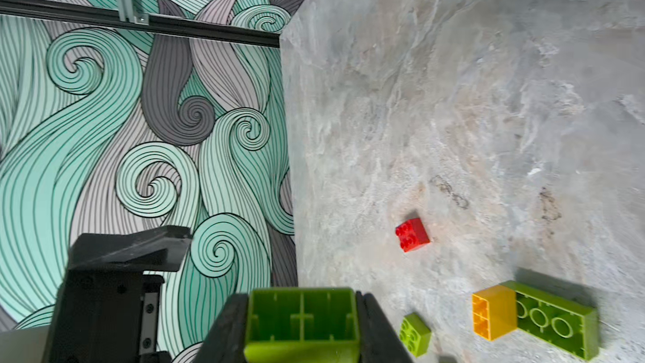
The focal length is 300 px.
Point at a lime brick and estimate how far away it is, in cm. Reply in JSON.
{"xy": [302, 342], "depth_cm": 7.4}
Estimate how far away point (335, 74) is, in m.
0.557
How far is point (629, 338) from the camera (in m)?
0.219
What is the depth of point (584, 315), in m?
0.228
